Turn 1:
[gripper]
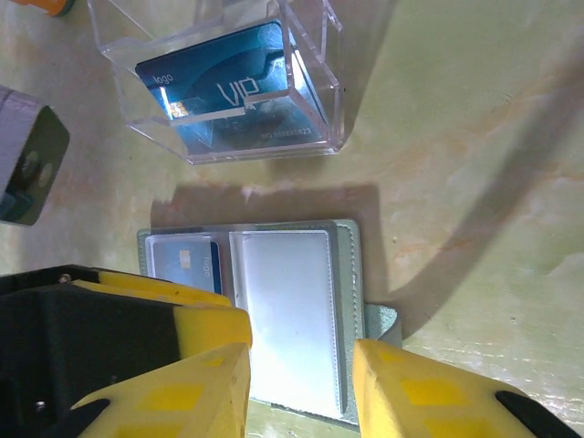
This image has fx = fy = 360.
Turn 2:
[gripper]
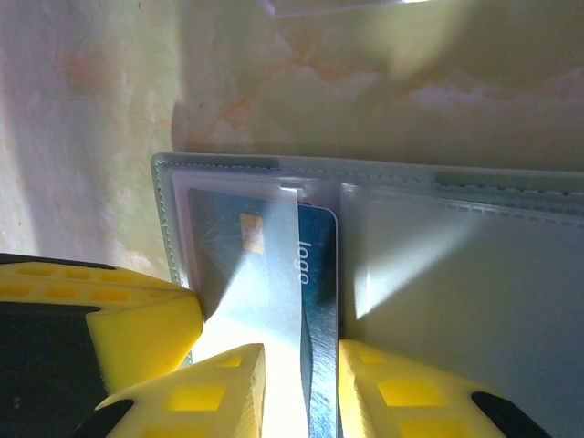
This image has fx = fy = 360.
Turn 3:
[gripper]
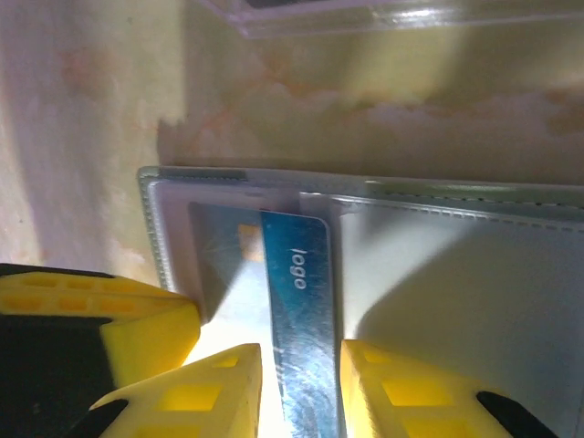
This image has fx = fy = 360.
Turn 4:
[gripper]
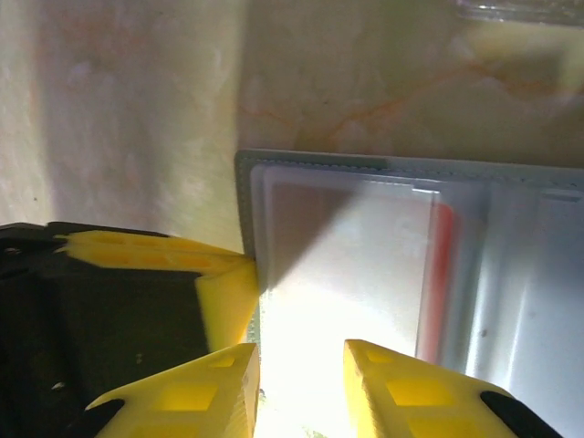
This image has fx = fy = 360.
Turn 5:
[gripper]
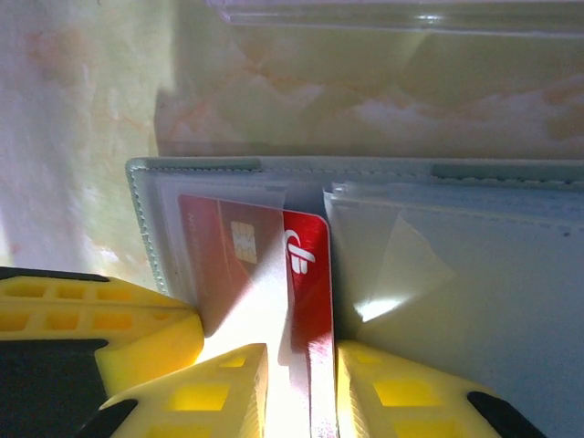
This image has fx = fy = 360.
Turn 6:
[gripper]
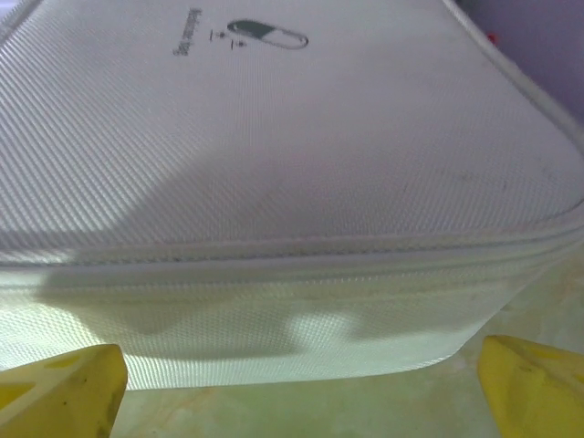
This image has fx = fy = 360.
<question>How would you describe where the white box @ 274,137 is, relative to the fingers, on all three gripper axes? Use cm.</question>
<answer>left 0.8 centimeters, up 5.0 centimeters, forward 3.8 centimeters</answer>
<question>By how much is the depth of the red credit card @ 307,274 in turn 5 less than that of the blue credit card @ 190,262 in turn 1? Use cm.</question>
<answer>12.8 centimeters</answer>
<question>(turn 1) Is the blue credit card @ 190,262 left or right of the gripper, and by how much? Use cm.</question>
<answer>left 6.4 centimeters</answer>
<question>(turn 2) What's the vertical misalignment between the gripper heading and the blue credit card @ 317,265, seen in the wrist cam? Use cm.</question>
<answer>up 2.3 centimeters</answer>
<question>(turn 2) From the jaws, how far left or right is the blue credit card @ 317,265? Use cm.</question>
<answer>right 0.4 centimeters</answer>
